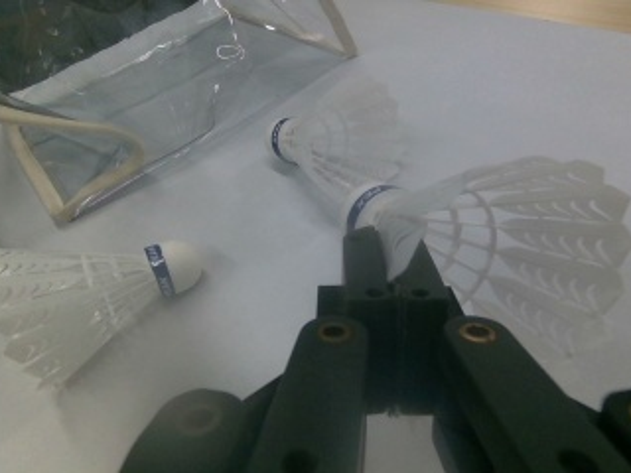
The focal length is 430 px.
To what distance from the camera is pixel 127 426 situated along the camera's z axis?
0.175 m

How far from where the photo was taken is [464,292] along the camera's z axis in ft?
0.466

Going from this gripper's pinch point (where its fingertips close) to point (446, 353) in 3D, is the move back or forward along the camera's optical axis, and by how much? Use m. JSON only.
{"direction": "back", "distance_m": 0.043}

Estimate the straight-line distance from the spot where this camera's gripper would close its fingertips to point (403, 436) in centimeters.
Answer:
7.2

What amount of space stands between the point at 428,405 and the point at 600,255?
0.244 ft

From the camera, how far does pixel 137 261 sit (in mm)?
199

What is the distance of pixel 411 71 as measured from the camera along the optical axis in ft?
0.988

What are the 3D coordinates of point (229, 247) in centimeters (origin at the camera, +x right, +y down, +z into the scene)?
(-4.5, 0.6, 22.9)

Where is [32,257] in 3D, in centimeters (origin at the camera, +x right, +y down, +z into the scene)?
(-11.5, 0.8, 18.1)

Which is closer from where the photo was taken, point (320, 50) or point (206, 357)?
point (206, 357)

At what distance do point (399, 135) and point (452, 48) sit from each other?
0.106m

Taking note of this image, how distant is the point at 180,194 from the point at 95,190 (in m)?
0.054

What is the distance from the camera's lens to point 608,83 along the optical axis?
240 millimetres

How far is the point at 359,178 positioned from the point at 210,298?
99mm

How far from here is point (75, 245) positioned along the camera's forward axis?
0.261 metres

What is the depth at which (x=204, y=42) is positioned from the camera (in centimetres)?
42.9

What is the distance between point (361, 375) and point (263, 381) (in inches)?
4.81

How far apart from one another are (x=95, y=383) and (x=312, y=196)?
0.137 meters

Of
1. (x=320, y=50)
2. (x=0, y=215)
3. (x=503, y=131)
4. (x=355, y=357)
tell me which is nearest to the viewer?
(x=355, y=357)

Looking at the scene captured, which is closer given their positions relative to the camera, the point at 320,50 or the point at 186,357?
the point at 186,357

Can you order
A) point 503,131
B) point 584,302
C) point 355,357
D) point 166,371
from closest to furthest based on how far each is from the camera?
point 355,357 → point 584,302 → point 166,371 → point 503,131

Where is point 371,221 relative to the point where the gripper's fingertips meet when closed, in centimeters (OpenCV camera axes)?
(0.2, -1.1, 1.8)

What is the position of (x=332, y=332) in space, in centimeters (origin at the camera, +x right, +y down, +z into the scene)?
(0.3, 1.6, 7.3)

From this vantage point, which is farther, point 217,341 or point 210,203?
point 210,203

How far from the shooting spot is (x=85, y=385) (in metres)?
0.193

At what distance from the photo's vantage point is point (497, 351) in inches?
2.55

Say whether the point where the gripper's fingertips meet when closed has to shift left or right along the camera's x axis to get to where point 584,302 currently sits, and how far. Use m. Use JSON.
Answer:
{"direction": "right", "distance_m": 0.062}
